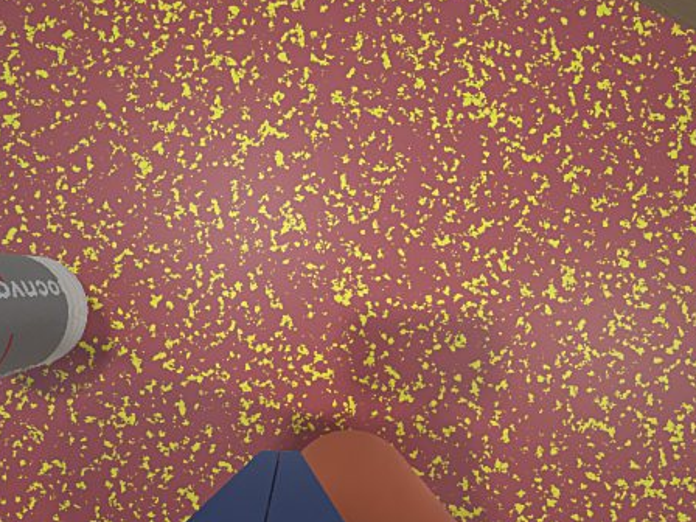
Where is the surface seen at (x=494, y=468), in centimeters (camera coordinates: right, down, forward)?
(7.1, 10.1, 19.8)

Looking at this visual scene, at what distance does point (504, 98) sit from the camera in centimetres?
20.7

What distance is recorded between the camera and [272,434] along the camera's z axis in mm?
192

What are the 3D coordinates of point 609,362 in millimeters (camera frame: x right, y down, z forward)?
(126, 50, 204)

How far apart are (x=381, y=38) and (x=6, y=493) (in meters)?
0.291

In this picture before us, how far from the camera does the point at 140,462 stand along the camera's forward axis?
0.188m

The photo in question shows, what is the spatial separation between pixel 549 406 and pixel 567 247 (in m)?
0.078

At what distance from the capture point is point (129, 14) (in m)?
0.198

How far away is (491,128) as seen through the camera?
206mm

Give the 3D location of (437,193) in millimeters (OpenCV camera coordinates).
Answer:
(43, -33, 203)

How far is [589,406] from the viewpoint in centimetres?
20.3

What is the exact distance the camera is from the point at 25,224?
19.0cm

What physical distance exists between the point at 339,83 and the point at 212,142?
6.9cm

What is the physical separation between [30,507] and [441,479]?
203 mm

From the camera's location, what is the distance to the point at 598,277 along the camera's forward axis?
206 mm

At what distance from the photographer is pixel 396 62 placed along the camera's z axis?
0.672 ft
